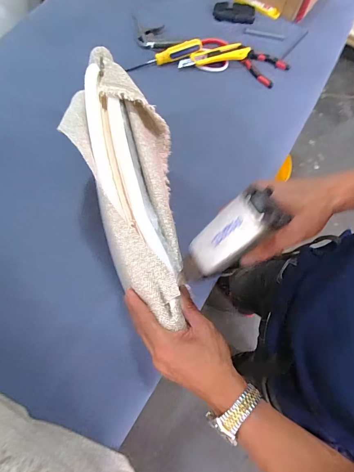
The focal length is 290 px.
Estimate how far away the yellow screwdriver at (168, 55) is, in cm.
70.2
